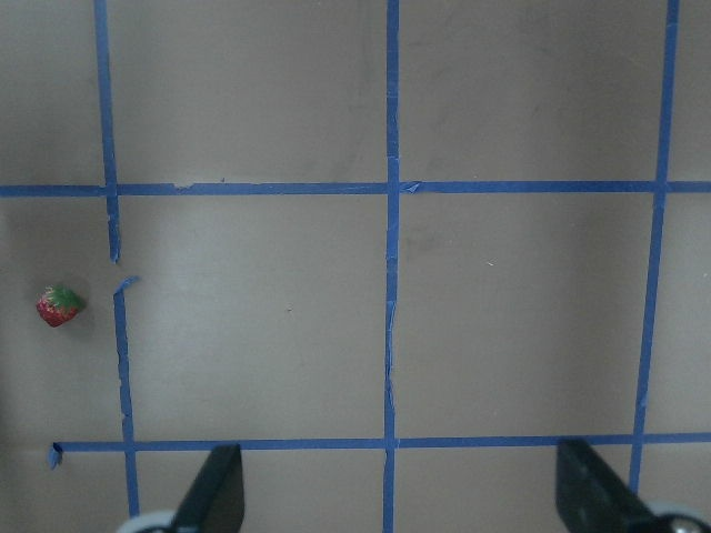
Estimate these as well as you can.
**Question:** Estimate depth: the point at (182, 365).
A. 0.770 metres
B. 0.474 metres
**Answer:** B. 0.474 metres

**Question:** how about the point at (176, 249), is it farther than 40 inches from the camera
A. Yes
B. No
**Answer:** B. No

